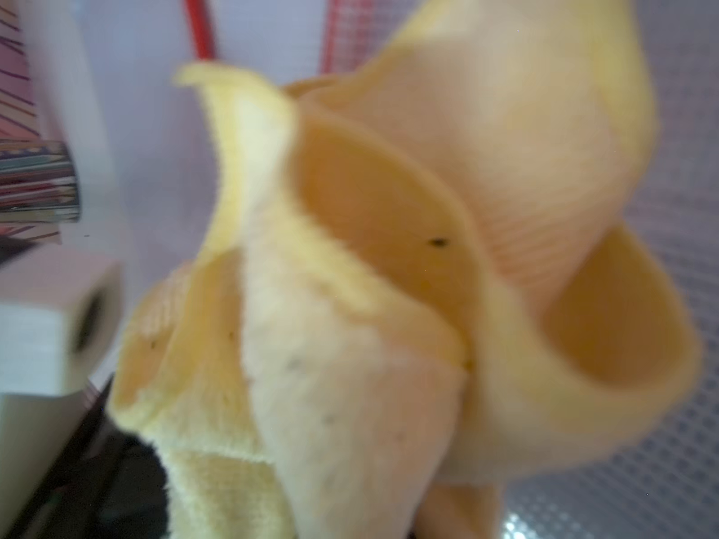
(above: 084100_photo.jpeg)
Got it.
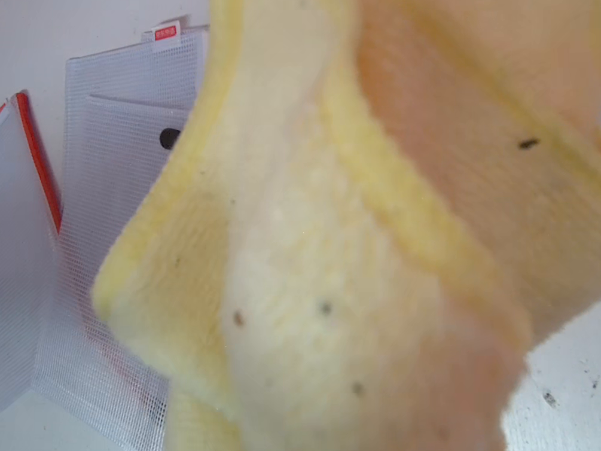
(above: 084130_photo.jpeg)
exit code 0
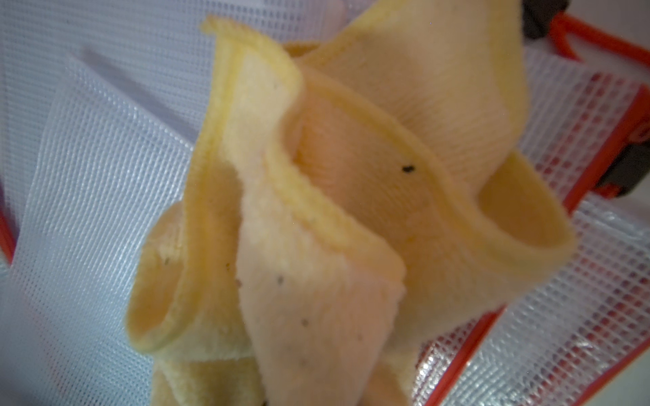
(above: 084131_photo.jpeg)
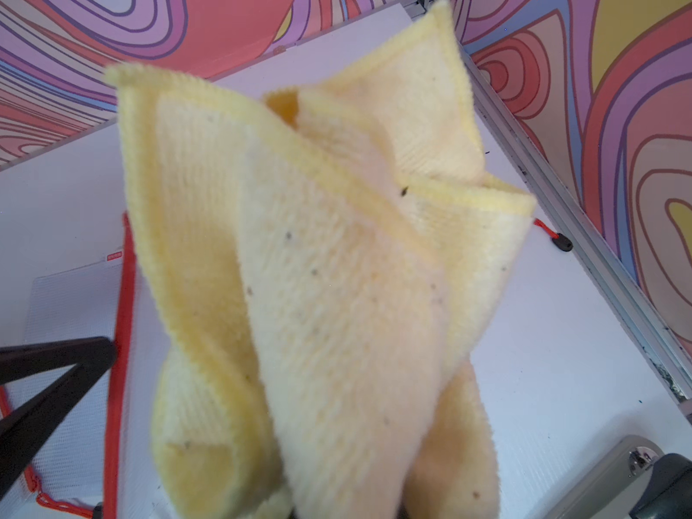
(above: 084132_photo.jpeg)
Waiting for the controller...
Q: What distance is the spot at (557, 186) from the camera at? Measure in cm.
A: ~38.1 centimeters
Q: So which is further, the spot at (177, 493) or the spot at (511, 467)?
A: the spot at (511, 467)
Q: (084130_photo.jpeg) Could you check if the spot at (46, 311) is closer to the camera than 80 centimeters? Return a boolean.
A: true
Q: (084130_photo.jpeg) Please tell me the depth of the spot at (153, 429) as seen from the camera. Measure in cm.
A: ~33.5 centimeters
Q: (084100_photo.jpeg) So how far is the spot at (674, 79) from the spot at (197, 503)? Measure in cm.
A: ~13.1 centimeters
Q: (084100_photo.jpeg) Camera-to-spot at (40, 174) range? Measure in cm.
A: ~32.3 centimeters
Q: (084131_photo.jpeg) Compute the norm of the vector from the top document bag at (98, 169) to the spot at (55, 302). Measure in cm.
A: ~9.1 centimeters
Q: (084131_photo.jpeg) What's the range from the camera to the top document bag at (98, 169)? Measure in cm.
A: ~11.7 centimeters
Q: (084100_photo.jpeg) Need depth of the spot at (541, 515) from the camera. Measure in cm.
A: ~9.2 centimeters
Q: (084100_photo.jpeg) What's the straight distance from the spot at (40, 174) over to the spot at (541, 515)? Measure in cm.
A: ~48.2 centimeters
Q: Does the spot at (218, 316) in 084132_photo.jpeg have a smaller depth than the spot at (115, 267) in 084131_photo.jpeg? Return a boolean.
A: true
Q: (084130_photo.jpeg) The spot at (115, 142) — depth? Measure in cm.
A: ~35.9 centimeters
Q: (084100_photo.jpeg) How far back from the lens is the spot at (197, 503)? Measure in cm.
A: ~7.0 centimeters
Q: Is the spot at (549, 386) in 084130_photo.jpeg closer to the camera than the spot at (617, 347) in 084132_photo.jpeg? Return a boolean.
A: true
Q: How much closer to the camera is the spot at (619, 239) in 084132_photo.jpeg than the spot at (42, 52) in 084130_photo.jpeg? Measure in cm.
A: 7.9 centimeters
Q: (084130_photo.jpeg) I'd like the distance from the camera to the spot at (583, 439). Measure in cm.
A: ~19.6 centimeters
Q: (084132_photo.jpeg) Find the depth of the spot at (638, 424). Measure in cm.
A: ~26.5 centimeters
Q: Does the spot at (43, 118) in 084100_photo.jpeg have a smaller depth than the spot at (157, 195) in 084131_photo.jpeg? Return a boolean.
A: false
